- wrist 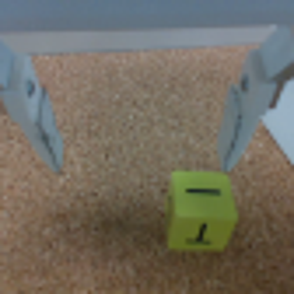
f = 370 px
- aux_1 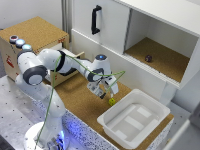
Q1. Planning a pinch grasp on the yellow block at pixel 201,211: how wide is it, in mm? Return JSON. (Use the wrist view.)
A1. {"value_mm": 37}

